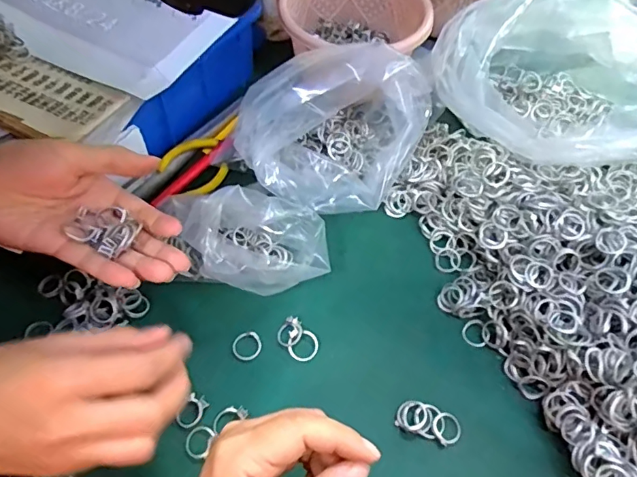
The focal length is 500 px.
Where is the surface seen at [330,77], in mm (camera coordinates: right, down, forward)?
(10, -135, 418)

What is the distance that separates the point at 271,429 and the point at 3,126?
0.31 m

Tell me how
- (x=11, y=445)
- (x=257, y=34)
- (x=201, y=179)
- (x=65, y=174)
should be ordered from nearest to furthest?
(x=11, y=445) → (x=65, y=174) → (x=201, y=179) → (x=257, y=34)

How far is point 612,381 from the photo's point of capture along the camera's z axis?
0.33 meters

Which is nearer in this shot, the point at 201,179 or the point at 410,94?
the point at 410,94

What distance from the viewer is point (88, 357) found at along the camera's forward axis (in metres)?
0.26

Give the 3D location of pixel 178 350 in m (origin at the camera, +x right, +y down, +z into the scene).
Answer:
(-0.081, 0.065, 0.290)

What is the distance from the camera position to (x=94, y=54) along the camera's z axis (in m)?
0.43

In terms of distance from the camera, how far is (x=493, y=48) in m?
0.40

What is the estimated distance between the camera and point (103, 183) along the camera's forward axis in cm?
33.4

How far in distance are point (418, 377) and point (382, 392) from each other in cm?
3.0

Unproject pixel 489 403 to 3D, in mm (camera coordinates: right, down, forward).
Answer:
(125, 121, 367)

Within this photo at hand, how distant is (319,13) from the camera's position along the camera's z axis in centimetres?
55.4

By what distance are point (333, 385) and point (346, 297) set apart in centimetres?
7.4

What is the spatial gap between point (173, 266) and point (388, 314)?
18.3 centimetres

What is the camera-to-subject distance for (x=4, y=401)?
0.24 metres

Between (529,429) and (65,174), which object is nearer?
(65,174)

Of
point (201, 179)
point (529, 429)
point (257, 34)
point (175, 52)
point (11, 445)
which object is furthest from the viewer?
point (257, 34)

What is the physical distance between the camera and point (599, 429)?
1.086 ft

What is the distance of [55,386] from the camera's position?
241mm

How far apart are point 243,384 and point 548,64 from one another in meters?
0.47

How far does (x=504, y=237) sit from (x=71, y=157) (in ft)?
1.04

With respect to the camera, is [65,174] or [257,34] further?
[257,34]
